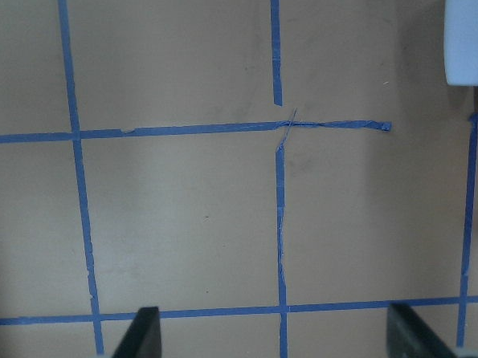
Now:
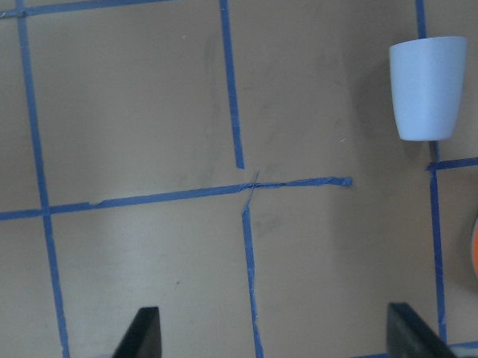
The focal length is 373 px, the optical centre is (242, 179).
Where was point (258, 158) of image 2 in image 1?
[297, 95]
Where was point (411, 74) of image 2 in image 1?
[470, 12]
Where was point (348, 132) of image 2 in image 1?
[392, 74]
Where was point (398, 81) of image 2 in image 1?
[454, 20]
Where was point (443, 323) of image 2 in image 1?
[465, 274]
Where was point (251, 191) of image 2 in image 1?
[287, 129]
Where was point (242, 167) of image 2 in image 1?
[280, 103]
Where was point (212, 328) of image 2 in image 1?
[237, 264]
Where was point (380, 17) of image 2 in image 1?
out of view
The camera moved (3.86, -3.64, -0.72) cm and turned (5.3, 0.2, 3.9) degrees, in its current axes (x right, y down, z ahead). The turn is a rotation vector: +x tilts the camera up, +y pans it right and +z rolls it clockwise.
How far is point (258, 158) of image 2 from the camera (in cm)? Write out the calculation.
Match in image 1: (297, 95)
Lens distortion: small
Without the rotation = (297, 95) rotated by (-5.3, -0.2, -3.9) degrees = (290, 127)
Shift in x = 290 - 258 = 32 px
Pixels from centre = 290 - 242 = 48 px
Depth = (focal length * move right - pixels from centre * move ahead) / shift = (373 * 3.86 - 48 * (-0.72)) / 32 = (1439.78 - (-34.56)) / 32 = 1474.34 / 32 = 46.1 cm
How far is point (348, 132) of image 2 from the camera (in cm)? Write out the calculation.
Match in image 1: (392, 74)
Lens distortion: small
Without the rotation = (392, 74) rotated by (-5.3, -0.2, -3.9) degrees = (381, 101)
Shift in x = 381 - 348 = 33 px
Pixels from centre = 381 - 242 = 139 px
Depth = (focal length * move right - pixels from centre * move ahead) / shift = (373 * 3.86 - 139 * (-0.72)) / 33 = (1439.78 - (-100.08)) / 33 = 1539.86 / 33 = 46.7 cm
